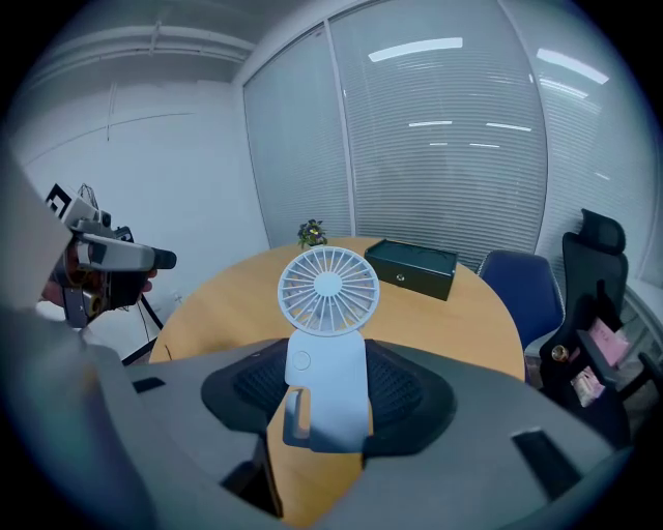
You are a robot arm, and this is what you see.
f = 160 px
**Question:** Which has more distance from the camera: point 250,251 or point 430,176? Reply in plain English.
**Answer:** Between point 430,176 and point 250,251, the one lying at greater depth is point 250,251.

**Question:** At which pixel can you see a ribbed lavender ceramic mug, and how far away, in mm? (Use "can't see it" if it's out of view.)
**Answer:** can't see it

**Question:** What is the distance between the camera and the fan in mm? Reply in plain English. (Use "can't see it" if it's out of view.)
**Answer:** The fan is at a depth of 115 millimeters.

